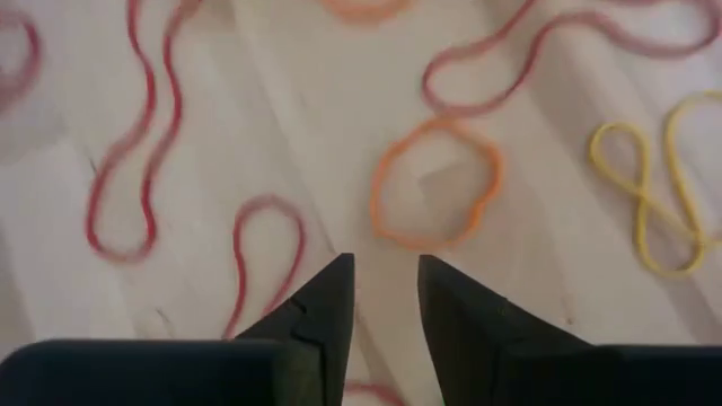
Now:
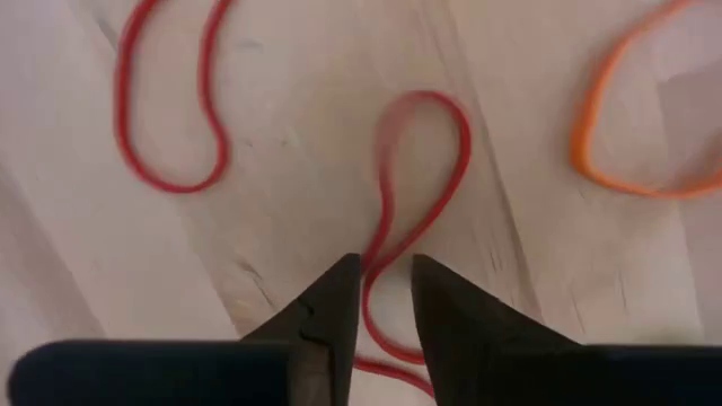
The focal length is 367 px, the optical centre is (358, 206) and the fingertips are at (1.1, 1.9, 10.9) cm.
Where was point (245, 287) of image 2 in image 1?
[156, 328]
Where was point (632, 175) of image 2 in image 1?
[412, 233]
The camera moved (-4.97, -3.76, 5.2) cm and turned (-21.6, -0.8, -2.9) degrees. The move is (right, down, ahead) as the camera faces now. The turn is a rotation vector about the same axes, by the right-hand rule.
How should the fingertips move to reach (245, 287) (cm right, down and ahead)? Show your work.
Same point in image 1: (156, 328)
Lens distortion: small
Corrected for the turn = (156, 328) rotated by (21.6, 0.8, 2.9) degrees = (169, 176)
Disparity in y = 176 - 287 = -111 px
Pixels from centre = 176 - 206 = -30 px
Depth = (focal length * move down - pixels from centre * move ahead) / disparity = (367 * (-3.76) - (-30) * 5.2) / (-111) = (-1379.92 - (-156)) / (-111) = -1223.92 / (-111) = 11.0 cm
Right of the camera = (x - centre x) * depth / focal length = (245 - 358) * 11.0 / 367 = -3.4 cm
Down from the camera = (y - centre y) * depth / focal length = (287 - 206) * 11.0 / 367 = 2.4 cm
From the fingertips = (right, down, depth) - fingertips = (-3.4, 2.4, 11.0) - (1.1, 1.9, 10.9) = (-4.5, 0.5, 0.1) cm
Between the fingers? maybe
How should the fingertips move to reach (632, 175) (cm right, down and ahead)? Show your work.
Same point in image 1: (412, 233)
Lens distortion: small
Corrected for the turn = (412, 233) rotated by (21.6, 0.8, 2.9) degrees = (422, 94)
Disparity in x = 422 - 632 = -210 px
Pixels from centre = 422 - 358 = 64 px
Depth = (focal length * move right - pixels from centre * move ahead) / disparity = (367 * (-4.97) - 64 * 5.2) / (-210) = (-1823.99 - 332.8) / (-210) = -2156.79 / (-210) = 10.3 cm
Right of the camera = (x - centre x) * depth / focal length = (632 - 358) * 10.3 / 367 = 7.7 cm
Down from the camera = (y - centre y) * depth / focal length = (175 - 206) * 10.3 / 367 = -0.9 cm
From the fingertips = (right, down, depth) - fingertips = (7.7, -0.9, 10.3) - (1.1, 1.9, 10.9) = (6.6, -2.8, -0.6) cm
Between the fingers? no
